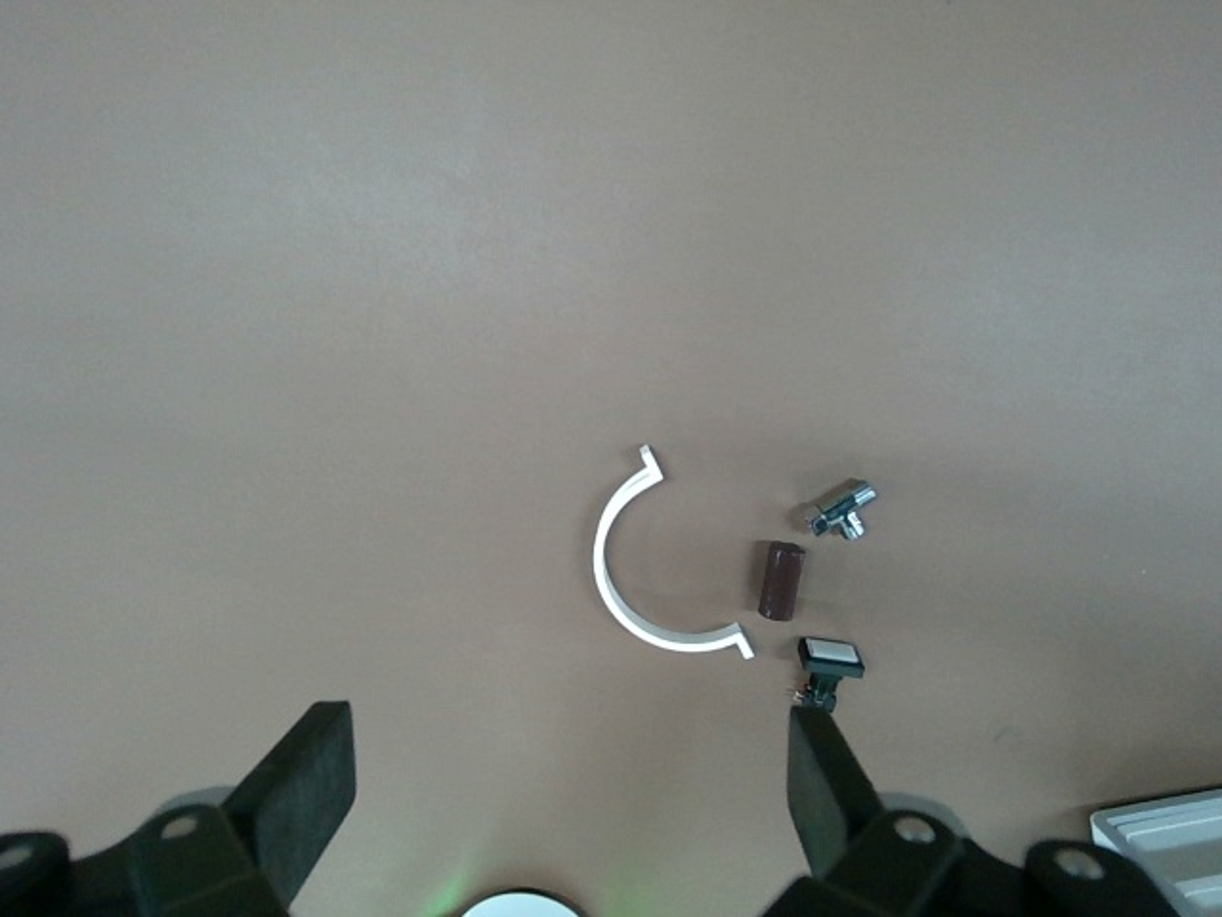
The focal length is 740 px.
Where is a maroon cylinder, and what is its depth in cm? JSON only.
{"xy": [783, 574], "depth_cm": 60.9}
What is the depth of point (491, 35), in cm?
56.0
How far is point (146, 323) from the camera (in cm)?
61.1
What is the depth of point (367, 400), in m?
0.618
